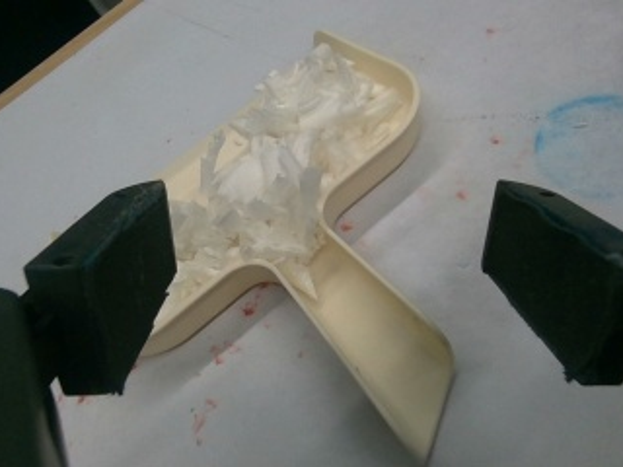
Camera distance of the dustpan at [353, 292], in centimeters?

Estimated at 15 centimeters.

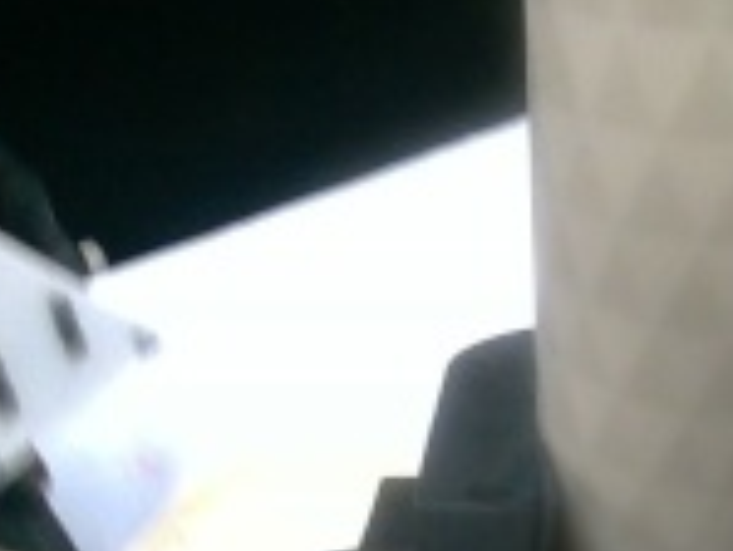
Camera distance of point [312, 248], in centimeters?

Estimated at 48 centimeters.

